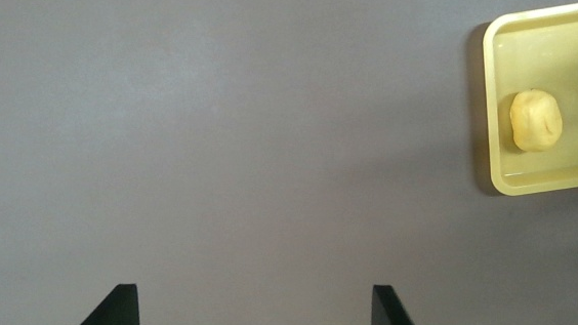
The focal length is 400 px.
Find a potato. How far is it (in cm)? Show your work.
Pixel: (536, 118)
Edge pixels: (531, 89), (541, 150)
Size in pixels = sqrt((541 - 531)^2 + (150 - 89)^2) = 62 px
Real size ≈ 8.8 cm
Distance from the camera = focal length * real size / size in pixels = 400 * 8.8 / 62 = 56.8 cm
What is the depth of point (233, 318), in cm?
66.6
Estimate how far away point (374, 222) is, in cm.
62.9
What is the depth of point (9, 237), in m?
0.655
